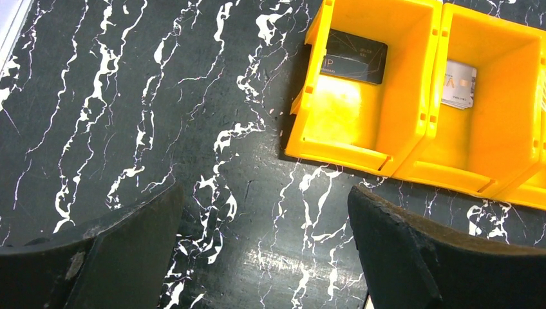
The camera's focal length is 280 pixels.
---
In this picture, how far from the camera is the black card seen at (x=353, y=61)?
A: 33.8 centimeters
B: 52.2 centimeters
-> A
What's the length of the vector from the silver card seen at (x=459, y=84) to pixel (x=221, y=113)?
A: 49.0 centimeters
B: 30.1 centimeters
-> B
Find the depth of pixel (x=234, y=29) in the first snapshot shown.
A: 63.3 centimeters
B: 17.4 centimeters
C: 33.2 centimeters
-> C
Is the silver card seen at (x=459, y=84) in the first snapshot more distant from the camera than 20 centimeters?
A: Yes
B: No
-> A
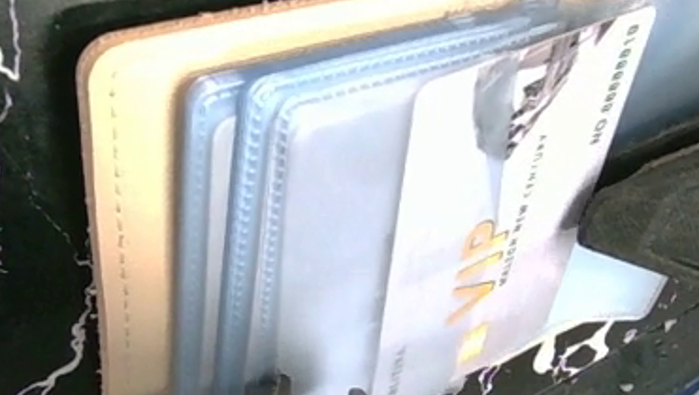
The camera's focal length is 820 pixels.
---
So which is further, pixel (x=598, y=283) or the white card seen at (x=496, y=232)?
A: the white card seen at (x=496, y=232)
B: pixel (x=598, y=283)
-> B
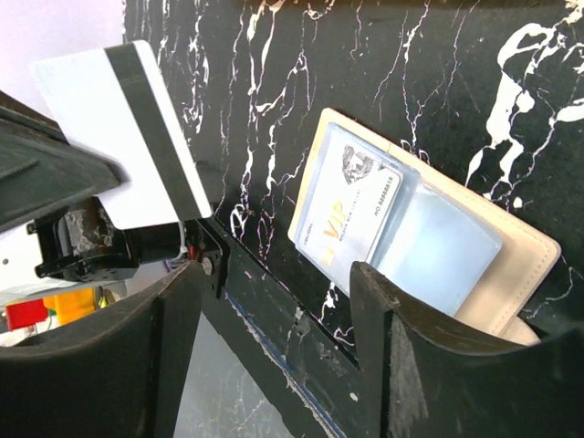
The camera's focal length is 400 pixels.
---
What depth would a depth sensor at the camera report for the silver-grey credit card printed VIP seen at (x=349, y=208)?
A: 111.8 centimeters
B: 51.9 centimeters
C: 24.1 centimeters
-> C
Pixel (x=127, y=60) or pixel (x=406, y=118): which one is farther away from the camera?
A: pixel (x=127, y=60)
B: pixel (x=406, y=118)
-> B
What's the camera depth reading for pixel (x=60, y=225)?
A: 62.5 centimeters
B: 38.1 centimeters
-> B
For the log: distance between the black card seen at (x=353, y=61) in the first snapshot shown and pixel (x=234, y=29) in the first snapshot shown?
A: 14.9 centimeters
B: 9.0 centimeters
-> A
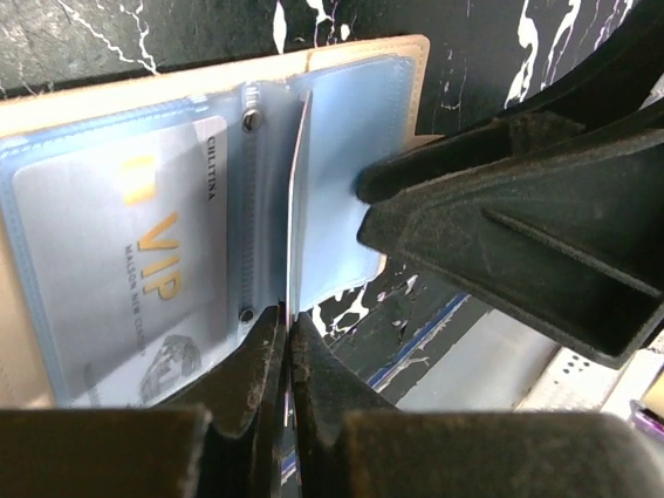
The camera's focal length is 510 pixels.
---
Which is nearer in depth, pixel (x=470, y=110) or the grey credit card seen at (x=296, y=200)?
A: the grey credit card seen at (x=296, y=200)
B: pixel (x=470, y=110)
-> A
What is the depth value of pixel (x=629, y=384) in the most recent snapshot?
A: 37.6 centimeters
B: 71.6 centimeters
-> B
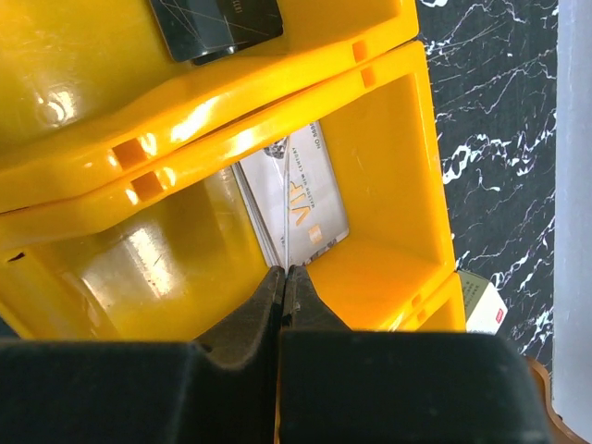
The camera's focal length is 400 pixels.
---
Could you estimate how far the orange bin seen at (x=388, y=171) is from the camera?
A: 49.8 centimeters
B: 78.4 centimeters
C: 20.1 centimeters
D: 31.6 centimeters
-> C
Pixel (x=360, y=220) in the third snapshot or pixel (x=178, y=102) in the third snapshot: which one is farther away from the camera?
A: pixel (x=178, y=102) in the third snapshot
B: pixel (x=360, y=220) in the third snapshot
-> A
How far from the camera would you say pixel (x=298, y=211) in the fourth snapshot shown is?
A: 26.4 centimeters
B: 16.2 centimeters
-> B
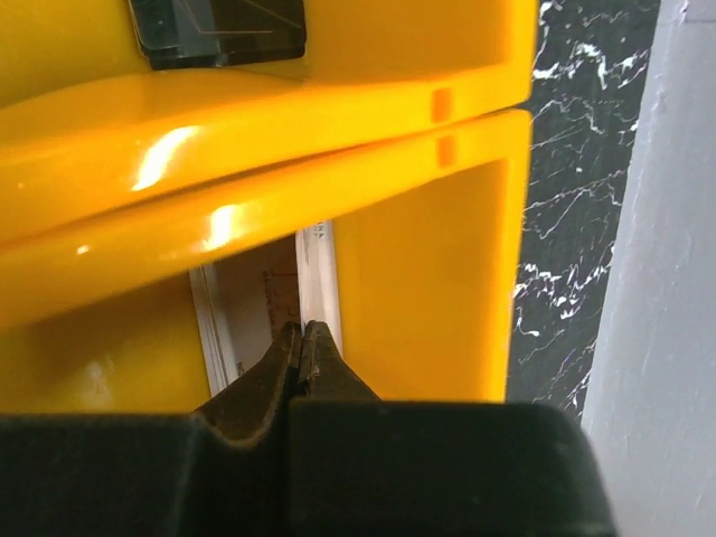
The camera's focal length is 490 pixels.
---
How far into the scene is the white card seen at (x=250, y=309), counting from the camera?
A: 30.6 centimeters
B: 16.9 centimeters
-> B
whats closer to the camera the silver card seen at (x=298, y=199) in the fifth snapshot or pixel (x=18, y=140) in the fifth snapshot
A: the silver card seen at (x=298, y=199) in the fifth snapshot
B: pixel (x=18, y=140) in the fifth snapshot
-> B
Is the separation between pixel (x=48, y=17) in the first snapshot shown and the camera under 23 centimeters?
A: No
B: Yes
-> A
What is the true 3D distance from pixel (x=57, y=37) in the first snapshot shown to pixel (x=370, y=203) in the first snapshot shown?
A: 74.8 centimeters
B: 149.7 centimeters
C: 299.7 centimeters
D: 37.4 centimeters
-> D
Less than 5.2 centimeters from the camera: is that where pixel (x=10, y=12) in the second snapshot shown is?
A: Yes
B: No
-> B
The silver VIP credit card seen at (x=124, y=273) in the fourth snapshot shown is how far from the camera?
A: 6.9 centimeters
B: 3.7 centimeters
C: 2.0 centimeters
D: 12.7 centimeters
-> D
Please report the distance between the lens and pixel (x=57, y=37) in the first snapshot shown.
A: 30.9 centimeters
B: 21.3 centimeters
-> A
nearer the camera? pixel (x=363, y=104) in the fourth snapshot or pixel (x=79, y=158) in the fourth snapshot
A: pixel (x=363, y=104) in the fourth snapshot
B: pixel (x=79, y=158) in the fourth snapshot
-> B
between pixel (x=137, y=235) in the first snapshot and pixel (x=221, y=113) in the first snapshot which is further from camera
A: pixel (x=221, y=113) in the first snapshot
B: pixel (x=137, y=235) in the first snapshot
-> A
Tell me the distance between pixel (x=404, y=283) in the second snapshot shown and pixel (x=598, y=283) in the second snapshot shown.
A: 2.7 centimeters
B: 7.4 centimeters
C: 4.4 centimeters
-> B
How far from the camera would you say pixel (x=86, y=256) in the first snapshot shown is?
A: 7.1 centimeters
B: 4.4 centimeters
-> A
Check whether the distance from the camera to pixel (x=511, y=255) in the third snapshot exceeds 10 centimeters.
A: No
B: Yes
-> B
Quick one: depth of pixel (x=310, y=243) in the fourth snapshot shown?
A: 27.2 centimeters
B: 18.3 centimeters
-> B
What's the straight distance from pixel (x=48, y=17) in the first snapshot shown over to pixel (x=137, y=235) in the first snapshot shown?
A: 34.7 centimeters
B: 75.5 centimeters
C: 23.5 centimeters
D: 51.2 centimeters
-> A
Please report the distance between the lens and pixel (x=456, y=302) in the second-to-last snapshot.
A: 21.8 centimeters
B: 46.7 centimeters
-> A
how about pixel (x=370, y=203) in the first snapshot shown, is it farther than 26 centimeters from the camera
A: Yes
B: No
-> B
